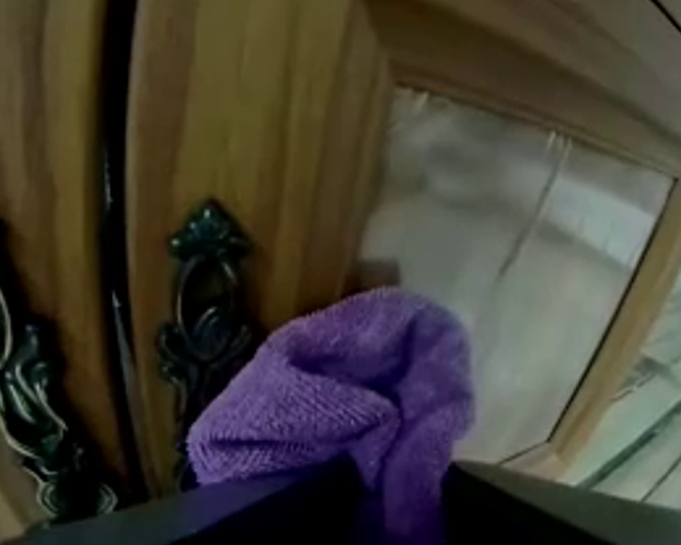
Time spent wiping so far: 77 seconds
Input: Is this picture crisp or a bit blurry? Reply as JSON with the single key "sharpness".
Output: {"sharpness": "a bit blurry"}
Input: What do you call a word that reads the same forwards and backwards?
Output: A palindrome
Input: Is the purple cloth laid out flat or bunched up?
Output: Bunched up
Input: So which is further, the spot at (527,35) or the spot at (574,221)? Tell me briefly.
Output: Looks like the spot at (574,221).
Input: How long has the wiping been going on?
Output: The wiping has been going on for 77 seconds.
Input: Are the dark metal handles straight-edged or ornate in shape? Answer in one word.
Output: Ornate
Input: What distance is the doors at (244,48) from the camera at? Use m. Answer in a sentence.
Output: I'd estimate 0.059 m.
